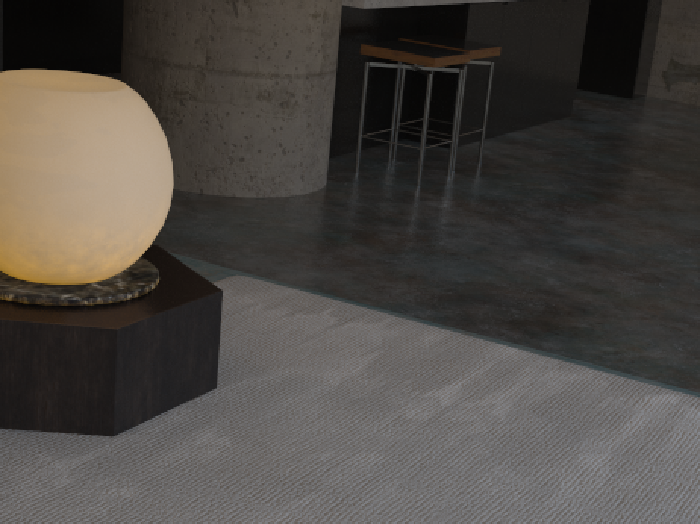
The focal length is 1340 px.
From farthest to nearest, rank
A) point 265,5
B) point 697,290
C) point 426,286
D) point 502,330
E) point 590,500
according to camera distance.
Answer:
1. point 265,5
2. point 697,290
3. point 426,286
4. point 502,330
5. point 590,500

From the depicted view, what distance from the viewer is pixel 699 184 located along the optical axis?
328 inches

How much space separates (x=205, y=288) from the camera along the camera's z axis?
2.98 metres

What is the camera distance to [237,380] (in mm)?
3090

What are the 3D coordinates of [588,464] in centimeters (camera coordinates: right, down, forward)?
(51, 43, 282)

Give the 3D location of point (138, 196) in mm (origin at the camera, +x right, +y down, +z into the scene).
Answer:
(-422, -130, 2777)

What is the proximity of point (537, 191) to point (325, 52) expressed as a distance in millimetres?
1550

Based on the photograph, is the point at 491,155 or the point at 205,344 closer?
the point at 205,344

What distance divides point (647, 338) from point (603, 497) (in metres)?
2.63

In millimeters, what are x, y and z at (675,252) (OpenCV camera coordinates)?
(1612, -53, 6582)

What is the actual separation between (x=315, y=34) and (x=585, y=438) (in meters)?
4.11

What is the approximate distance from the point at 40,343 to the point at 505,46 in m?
6.63

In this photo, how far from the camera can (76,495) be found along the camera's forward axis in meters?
2.48

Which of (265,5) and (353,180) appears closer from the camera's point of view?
(265,5)

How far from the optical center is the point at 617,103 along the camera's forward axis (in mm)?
11303

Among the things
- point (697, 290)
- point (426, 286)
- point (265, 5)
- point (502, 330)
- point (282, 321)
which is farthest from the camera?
point (265, 5)

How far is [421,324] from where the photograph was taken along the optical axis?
3.62 m

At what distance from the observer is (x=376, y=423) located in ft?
9.57

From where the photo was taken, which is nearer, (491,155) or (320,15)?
(320,15)

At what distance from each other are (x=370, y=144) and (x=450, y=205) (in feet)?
4.44

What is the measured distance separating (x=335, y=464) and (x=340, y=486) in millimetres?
108

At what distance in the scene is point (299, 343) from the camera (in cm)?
339

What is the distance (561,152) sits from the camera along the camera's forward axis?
349 inches
